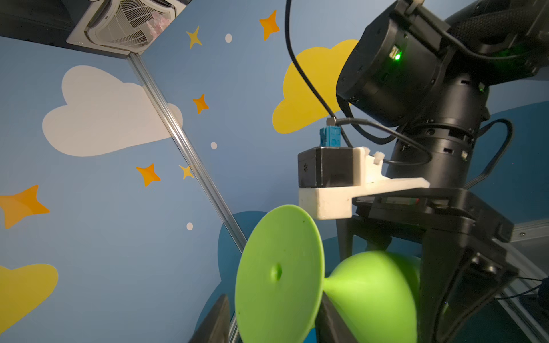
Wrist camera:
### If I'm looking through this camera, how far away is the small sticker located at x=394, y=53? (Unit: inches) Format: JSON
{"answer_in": 5.2}

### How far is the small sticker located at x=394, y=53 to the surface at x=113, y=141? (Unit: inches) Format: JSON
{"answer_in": 24.4}

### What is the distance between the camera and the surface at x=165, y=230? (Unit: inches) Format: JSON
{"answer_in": 22.0}

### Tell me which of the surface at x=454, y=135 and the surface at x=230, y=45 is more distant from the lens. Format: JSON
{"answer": "surface at x=230, y=45"}

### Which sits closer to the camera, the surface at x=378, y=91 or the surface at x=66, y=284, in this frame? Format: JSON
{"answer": "surface at x=378, y=91"}

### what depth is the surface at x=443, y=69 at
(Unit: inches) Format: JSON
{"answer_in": 5.5}

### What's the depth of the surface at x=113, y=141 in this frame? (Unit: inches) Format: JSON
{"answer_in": 19.8}

